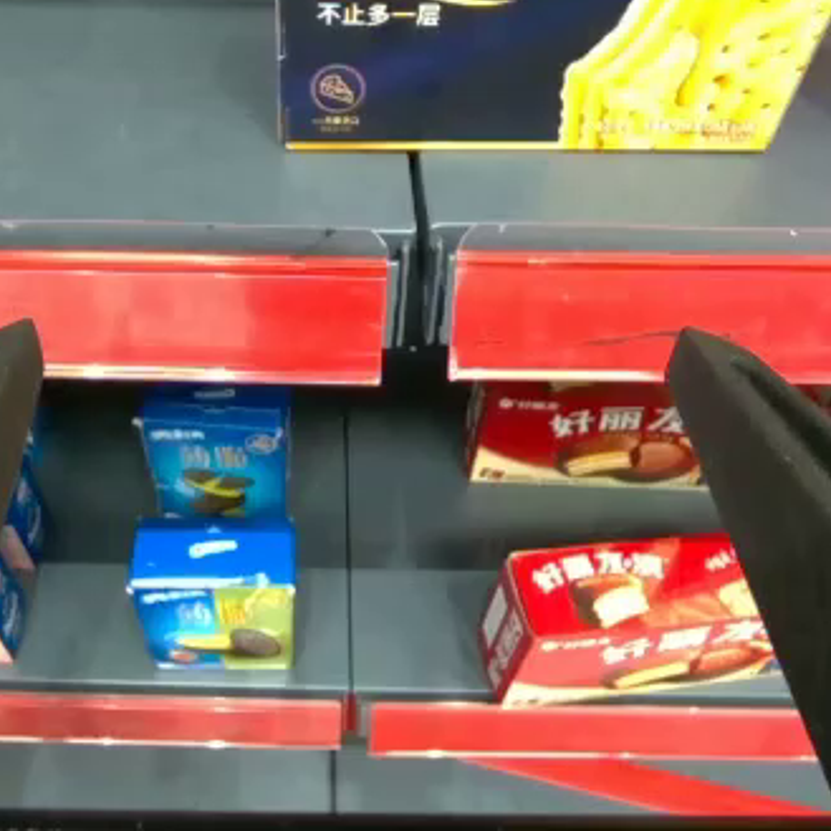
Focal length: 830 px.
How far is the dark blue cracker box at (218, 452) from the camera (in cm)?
55.5
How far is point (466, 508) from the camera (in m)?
0.64
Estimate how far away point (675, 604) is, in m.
0.48
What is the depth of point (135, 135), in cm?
28.3
